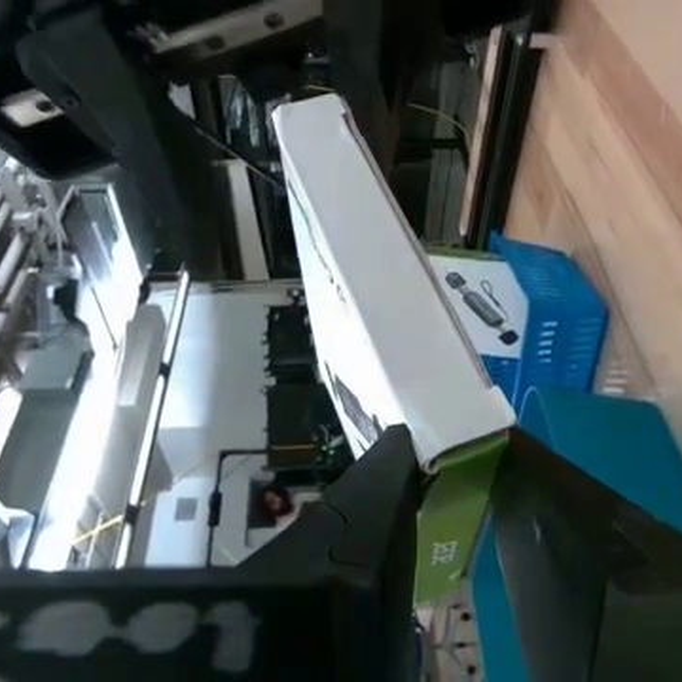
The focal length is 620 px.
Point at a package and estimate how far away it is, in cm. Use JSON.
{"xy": [402, 370], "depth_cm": 9.6}
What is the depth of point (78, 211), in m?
4.61
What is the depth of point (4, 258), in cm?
384.0
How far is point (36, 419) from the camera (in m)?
3.76
